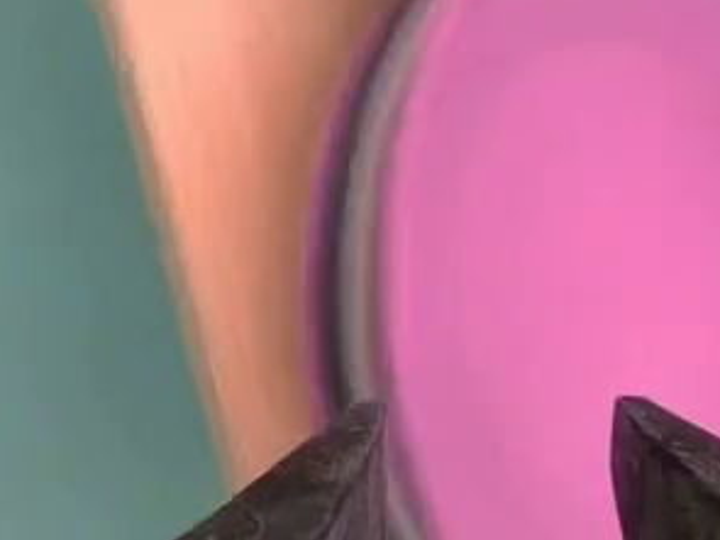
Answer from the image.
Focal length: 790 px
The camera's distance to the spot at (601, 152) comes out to 20.5 cm.
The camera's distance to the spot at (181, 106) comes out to 16.3 cm.
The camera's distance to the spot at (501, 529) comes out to 17.8 cm.
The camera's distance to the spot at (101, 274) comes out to 29.9 cm.
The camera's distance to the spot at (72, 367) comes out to 29.3 cm.
